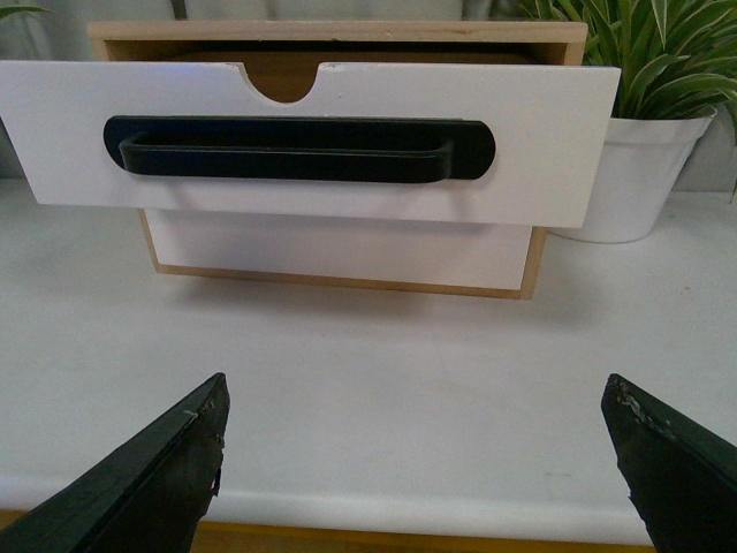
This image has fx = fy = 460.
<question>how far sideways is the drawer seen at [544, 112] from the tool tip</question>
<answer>Around 76 millimeters to the right.</answer>
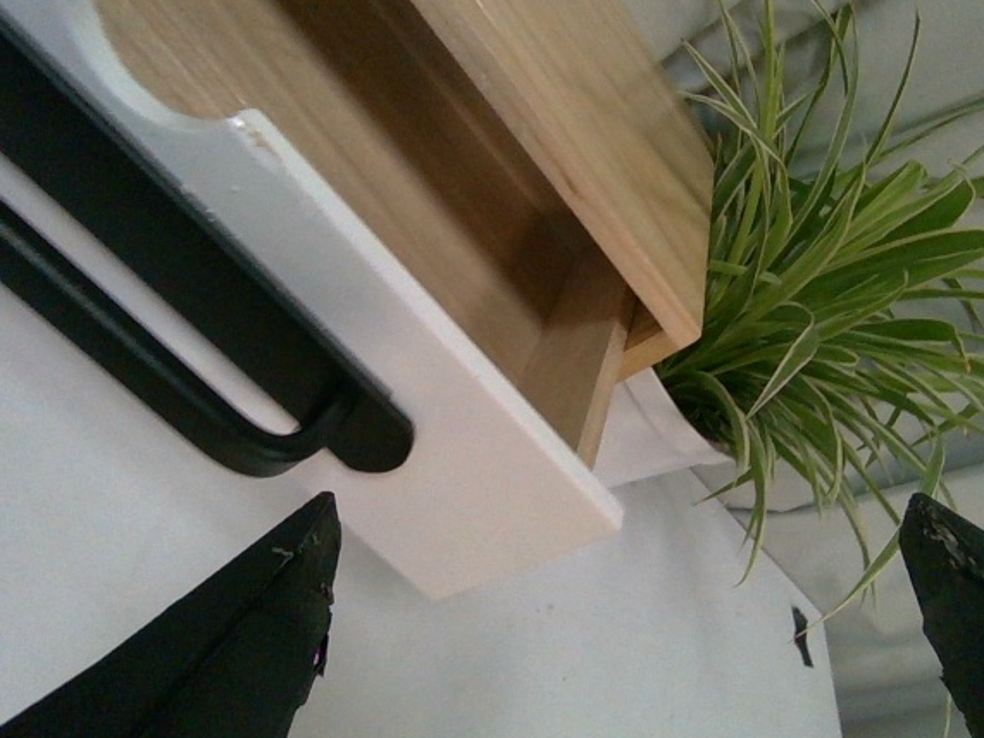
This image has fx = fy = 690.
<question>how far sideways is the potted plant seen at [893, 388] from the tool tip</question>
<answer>Around 208 millimeters to the right.</answer>
